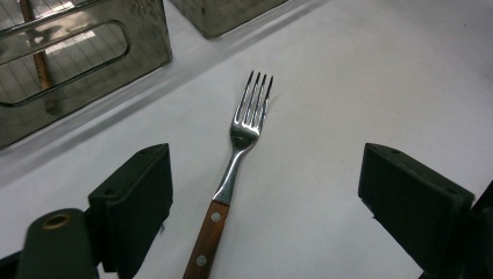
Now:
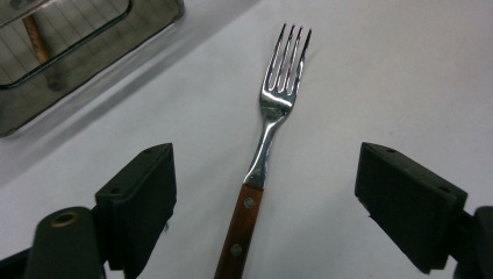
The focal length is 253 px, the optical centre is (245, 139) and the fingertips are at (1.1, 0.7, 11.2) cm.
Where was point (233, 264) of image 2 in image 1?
[198, 273]
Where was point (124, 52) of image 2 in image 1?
[118, 87]
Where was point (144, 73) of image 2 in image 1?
[133, 105]
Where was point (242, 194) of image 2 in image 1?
[210, 209]
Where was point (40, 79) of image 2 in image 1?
[39, 103]
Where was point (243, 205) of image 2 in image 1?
[210, 219]
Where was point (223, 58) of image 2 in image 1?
[202, 96]
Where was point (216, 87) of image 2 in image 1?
[194, 119]
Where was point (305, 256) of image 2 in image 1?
[266, 270]
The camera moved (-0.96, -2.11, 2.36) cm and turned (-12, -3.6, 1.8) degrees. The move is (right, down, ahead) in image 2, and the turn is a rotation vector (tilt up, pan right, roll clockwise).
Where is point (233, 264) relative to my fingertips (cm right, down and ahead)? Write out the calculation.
Same point in image 1: (198, 273)
Lens distortion: small
Corrected for the turn = (198, 273) rotated by (12, 3.6, -1.8) degrees = (221, 211)
Parallax in y = 211 - 264 = -53 px
Pixels from centre = 211 - 139 = 72 px
Depth = (focal length * move down - pixels from centre * move ahead) / parallax = (253 * (-2.11) - 72 * 2.36) / (-53) = (-533.83 - 169.92) / (-53) = -703.75 / (-53) = 13.3 cm
Right of the camera = (x - centre x) * depth / focal length = (233 - 245) * 13.3 / 253 = -0.6 cm
Down from the camera = (y - centre y) * depth / focal length = (264 - 139) * 13.3 / 253 = 6.6 cm
Offset = (right, down, depth) - fingertips = (-0.6, 6.6, 13.3) - (1.1, 0.7, 11.2) = (-1.7, 5.9, 2.1) cm
Would closing now pinch that exact spot? no
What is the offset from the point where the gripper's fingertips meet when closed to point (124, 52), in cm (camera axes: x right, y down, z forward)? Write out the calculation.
Same point in image 1: (118, 87)
Lens distortion: small
Corrected for the turn = (118, 87) rotated by (12, 3.6, -1.8) degrees = (127, 35)
Parallax in y = 35 - 52 = -17 px
Pixels from centre = 35 - 139 = -104 px
Depth = (focal length * move down - pixels from centre * move ahead) / parallax = (253 * (-2.11) - (-104) * 2.36) / (-17) = (-533.83 - (-245.44)) / (-17) = -288.39 / (-17) = 17.0 cm
Right of the camera = (x - centre x) * depth / focal length = (124 - 245) * 17.0 / 253 = -8.1 cm
Down from the camera = (y - centre y) * depth / focal length = (52 - 139) * 17.0 / 253 = -5.8 cm
Offset = (right, down, depth) - fingertips = (-8.1, -5.8, 17.0) - (1.1, 0.7, 11.2) = (-9.2, -6.5, 5.8) cm
Would closing now pinch that exact spot? no
